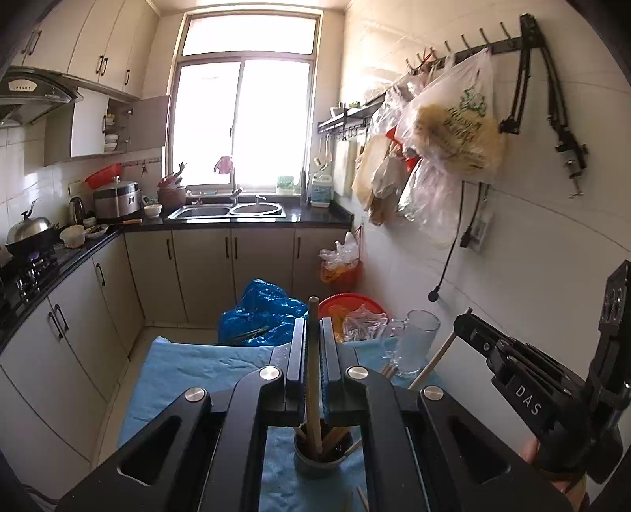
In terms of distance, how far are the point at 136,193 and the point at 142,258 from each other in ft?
1.399

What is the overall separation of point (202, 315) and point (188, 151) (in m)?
1.281

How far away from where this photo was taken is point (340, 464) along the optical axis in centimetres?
30.8

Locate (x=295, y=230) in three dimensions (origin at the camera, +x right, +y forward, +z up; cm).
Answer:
(-10.5, 139.2, 18.5)

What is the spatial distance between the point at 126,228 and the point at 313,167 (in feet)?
4.466

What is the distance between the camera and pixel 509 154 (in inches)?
15.31

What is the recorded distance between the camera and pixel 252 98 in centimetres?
154.3

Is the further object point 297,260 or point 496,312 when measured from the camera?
point 297,260

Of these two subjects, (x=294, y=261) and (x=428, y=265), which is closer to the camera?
(x=428, y=265)

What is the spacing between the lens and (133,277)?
128.7cm

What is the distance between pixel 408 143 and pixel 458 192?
200mm

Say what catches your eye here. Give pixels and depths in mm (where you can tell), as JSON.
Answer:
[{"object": "blue cloth", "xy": [178, 374], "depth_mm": 438}, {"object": "wooden chopstick", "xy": [312, 378]}, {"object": "dark cup", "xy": [316, 465], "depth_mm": 241}, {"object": "loose chopstick", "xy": [363, 500]}]

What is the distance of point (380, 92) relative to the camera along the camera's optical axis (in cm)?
74.2

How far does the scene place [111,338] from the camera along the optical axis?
3.134 feet

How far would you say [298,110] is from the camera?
1.659 meters

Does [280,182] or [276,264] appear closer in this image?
[276,264]

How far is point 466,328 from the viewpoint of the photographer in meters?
0.155

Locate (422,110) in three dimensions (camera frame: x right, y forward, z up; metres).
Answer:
(0.231, 0.404, 0.323)
